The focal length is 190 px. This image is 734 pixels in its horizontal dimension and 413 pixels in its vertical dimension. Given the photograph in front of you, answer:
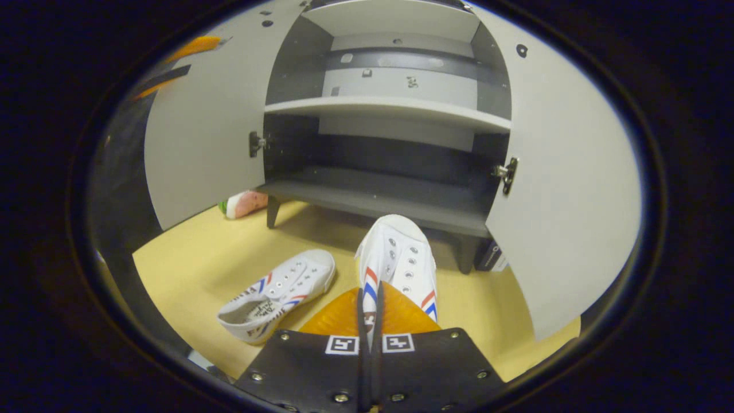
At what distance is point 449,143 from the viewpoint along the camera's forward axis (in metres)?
0.471

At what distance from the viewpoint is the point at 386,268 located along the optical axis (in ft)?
0.501

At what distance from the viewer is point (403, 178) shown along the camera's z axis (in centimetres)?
49.1

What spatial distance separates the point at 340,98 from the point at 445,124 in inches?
11.18

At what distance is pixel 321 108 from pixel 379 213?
0.275 metres

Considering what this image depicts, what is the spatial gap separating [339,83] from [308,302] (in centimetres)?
66.7

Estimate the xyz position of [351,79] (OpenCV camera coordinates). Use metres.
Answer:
(-0.055, -0.480, 0.443)

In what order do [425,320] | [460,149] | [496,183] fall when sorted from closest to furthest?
[425,320] < [496,183] < [460,149]

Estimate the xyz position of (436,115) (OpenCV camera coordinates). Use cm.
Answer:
(12.3, -19.8, 27.4)

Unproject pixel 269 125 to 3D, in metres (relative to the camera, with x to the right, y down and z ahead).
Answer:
(-0.220, -0.216, 0.325)

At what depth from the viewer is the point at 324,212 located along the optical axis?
1.587 ft

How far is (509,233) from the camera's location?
18.3cm

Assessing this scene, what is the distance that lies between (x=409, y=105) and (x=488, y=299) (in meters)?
0.398

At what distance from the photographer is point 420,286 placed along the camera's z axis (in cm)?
14.4

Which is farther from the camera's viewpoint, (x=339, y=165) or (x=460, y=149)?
(x=339, y=165)

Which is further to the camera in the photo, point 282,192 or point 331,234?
point 331,234

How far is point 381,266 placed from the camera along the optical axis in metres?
0.149

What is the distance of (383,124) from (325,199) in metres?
0.361

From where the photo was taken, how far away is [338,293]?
0.826 feet

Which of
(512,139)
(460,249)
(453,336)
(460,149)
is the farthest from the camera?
(460,149)

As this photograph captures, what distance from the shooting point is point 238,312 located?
14.5cm

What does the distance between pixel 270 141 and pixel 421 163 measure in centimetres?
41.7

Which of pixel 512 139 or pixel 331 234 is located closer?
pixel 512 139
